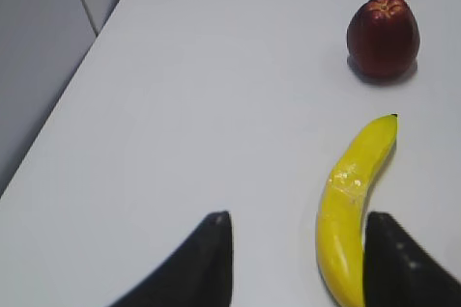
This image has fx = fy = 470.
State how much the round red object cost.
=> I can't tell from the photo how much the round red object cost.
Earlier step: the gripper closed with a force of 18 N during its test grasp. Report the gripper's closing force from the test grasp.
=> 18 N
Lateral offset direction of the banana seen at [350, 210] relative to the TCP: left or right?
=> right
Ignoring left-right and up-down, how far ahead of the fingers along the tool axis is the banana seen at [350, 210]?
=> roughly 22.5 centimetres
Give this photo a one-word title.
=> Fruit
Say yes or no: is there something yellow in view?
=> Yes, there is something yellow in view.
